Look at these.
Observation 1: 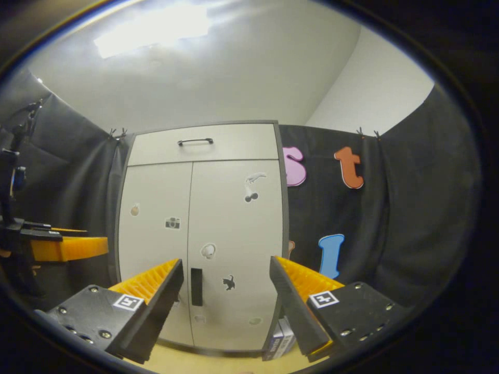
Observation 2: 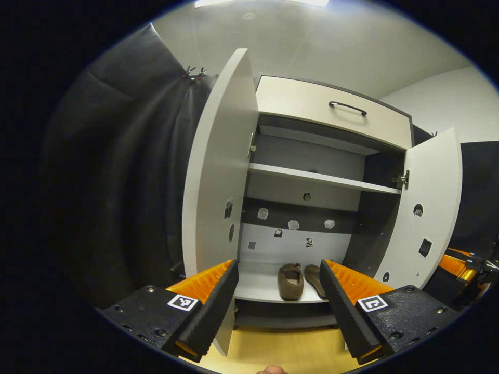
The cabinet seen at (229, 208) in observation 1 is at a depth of 434mm.
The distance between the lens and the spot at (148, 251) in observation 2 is 503mm.
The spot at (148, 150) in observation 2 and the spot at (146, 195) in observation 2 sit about 169mm from each other.
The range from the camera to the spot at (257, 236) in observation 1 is 410mm.
